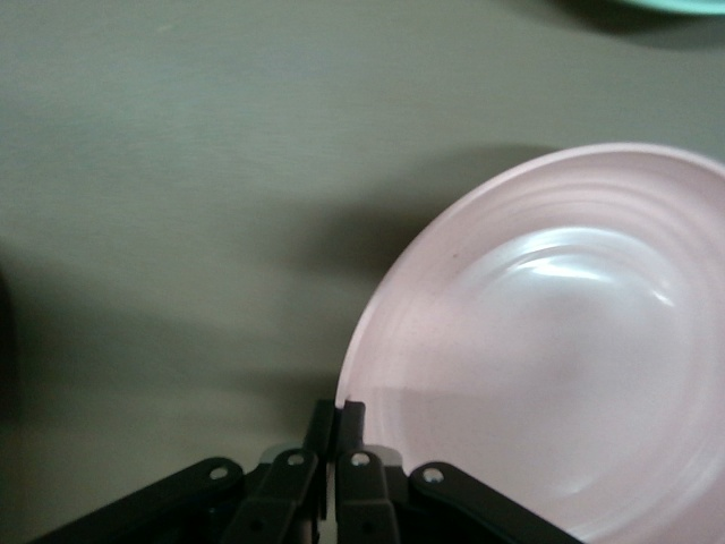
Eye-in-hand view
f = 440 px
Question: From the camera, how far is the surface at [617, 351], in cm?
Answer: 18.7 cm

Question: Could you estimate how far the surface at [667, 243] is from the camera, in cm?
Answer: 17.2 cm

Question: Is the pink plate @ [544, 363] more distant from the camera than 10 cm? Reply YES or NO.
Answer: YES

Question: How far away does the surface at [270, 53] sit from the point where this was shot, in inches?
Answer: 6.6 in

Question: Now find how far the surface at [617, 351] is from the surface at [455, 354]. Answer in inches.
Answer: 2.8 in

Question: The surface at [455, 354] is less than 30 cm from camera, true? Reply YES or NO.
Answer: YES

